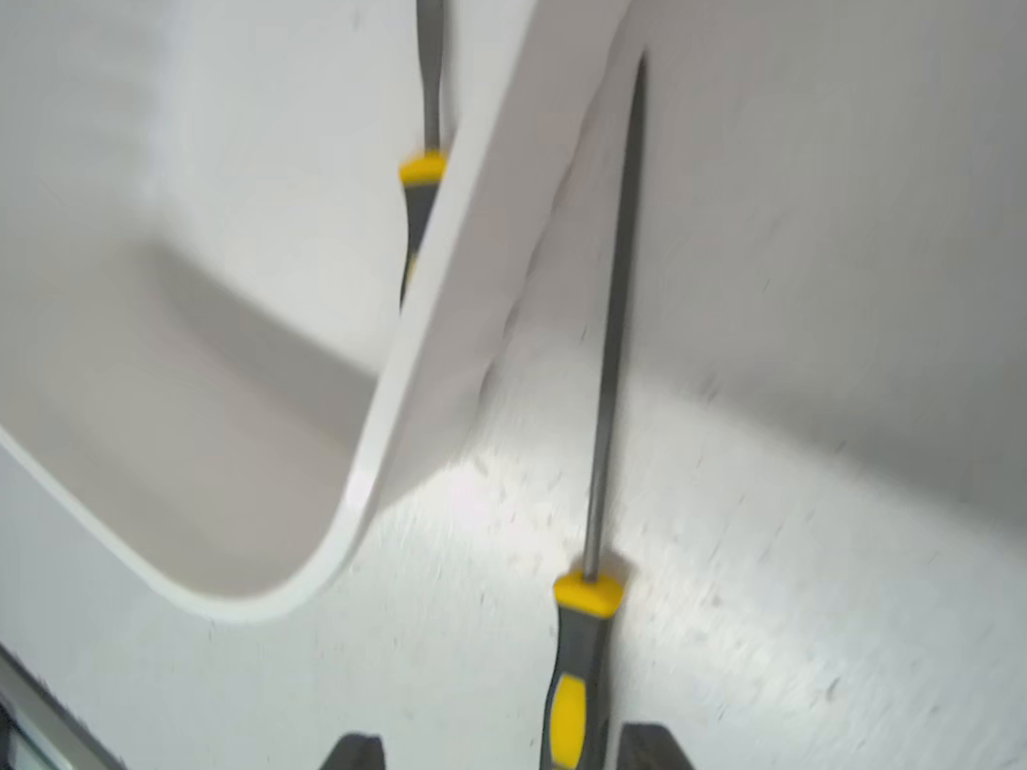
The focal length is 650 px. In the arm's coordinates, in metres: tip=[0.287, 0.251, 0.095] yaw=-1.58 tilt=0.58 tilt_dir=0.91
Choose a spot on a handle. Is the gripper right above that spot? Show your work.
Handle: pixel (568, 711)
Going straight down, the gripper lands at: (582, 545)
Offset right in the picture: about -0.002 m
Offset up in the picture: about -0.041 m
Picture right, in the arm's axes = (cos(yaw), sin(yaw)) = (cos(-1.58), sin(-1.58)) = (-0.009, -1.000)
Picture up, in the arm's axes = (-sin(yaw), cos(yaw)) = (1.000, -0.009)
Move = offset right * picture right + offset up * picture up = -0.002 * (-0.009, -1.000) + (-0.041) * (1.000, -0.009) = (-0.041, 0.002) m
Target = tip + move = (0.287, 0.251) + (-0.041, 0.002) = (0.246, 0.253) m
Distance to move = sqrt((-0.041)^2 + 0.002^2) = 0.041 m
Lined up (within 0.02 m)? 0.041 >= 0.02, so no
